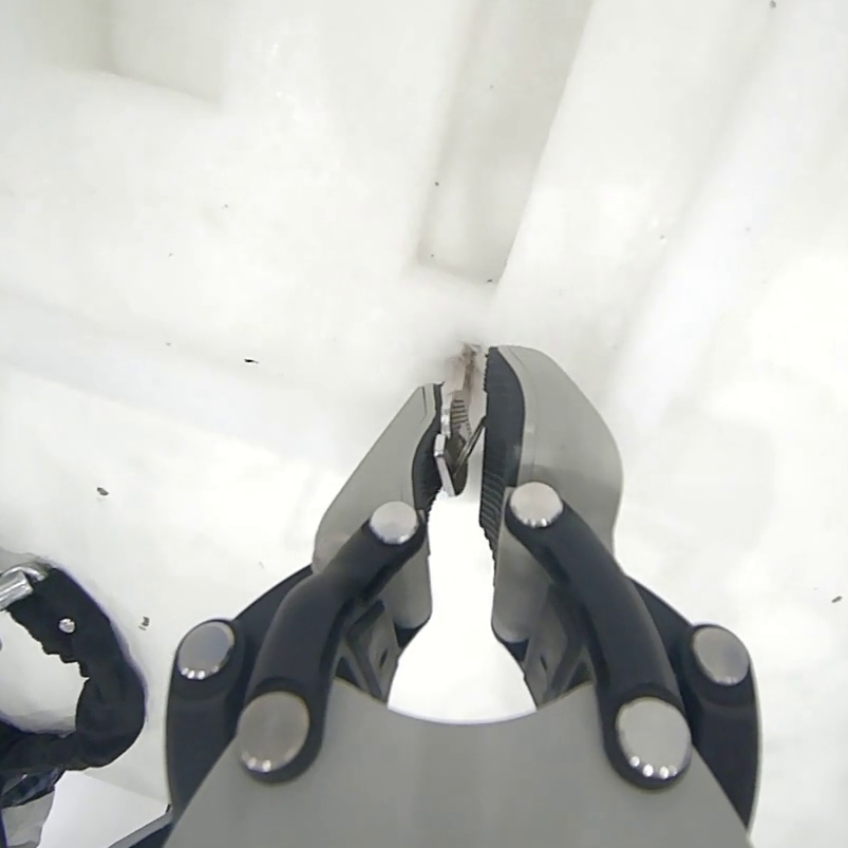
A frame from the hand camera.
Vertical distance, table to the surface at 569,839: 127 mm
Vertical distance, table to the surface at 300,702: 120 mm
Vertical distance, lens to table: 154 mm
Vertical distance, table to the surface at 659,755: 118 mm
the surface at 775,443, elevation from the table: 0 mm
